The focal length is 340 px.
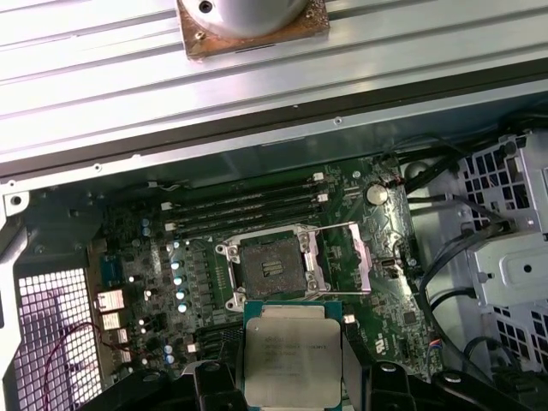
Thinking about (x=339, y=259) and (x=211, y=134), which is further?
(x=339, y=259)

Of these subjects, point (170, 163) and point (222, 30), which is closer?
point (170, 163)

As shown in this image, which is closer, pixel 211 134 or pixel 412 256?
pixel 211 134

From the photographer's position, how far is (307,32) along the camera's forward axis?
358 mm

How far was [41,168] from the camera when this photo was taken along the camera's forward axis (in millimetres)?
191

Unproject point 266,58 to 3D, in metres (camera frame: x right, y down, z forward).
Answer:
(-0.006, -0.161, 0.363)

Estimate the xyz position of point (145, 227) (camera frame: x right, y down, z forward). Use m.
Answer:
(-0.125, 0.018, 0.335)

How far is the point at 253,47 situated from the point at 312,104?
21.3 centimetres

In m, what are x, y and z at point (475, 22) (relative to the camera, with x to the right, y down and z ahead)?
(0.212, -0.195, 0.351)

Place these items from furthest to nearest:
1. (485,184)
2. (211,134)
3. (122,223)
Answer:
(122,223), (485,184), (211,134)

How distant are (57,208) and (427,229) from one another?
328mm

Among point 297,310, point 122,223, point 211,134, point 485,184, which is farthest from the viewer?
point 122,223

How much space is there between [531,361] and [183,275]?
1.047 ft

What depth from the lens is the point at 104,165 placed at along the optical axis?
191 mm

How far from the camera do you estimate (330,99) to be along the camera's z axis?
19.0cm

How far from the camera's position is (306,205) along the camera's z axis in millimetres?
332

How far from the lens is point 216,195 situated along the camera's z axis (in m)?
0.337

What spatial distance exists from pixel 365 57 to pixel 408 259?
0.704 ft

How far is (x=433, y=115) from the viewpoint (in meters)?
0.204

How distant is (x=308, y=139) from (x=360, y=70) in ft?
0.664

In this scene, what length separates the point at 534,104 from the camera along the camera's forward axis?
0.256 meters

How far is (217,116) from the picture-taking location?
357 millimetres

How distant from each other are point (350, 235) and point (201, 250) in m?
0.146
